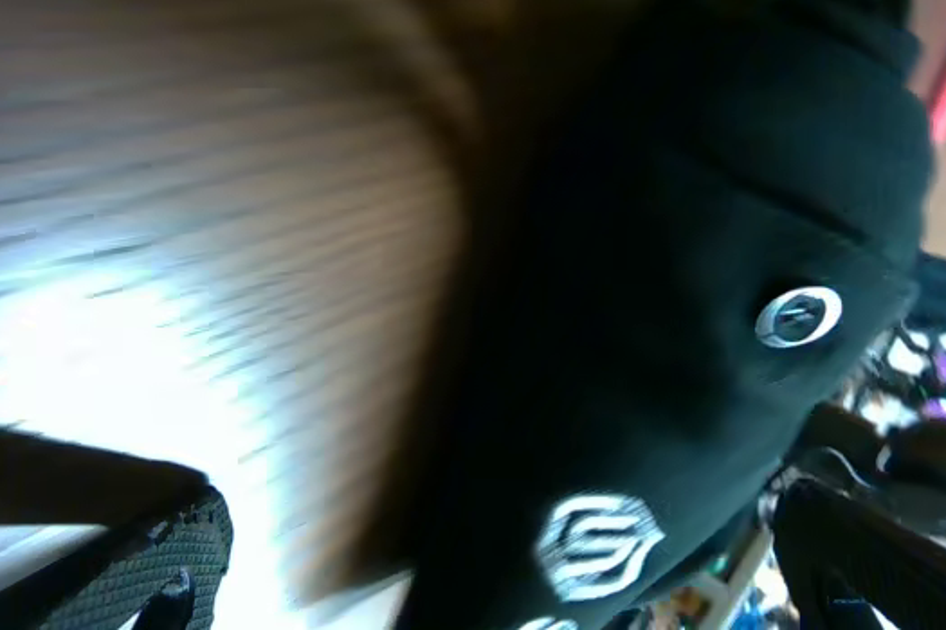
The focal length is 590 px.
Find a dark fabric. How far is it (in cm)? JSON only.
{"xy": [732, 179], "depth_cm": 10.4}
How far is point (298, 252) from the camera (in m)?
0.090
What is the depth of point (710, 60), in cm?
10.6
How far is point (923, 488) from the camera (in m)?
0.407
